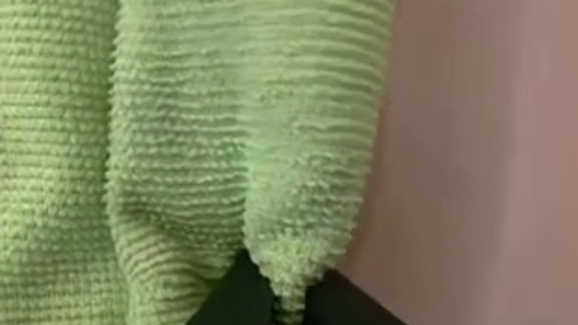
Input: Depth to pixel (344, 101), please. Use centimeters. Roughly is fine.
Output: 9
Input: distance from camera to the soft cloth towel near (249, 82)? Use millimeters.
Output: 92
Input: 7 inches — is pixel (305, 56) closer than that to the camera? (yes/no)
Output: yes
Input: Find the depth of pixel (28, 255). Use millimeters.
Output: 92
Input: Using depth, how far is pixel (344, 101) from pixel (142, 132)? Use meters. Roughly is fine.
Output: 0.03
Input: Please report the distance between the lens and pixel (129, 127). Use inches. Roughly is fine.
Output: 4
